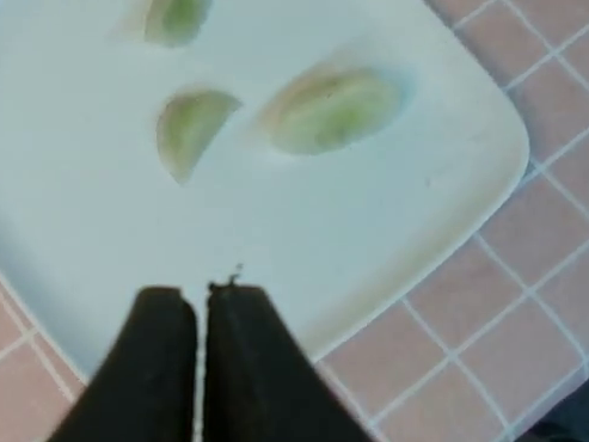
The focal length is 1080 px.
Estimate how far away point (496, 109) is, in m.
0.506
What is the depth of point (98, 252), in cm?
47.1
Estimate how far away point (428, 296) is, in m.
0.483
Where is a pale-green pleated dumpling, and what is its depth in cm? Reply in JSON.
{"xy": [194, 115], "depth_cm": 49.8}
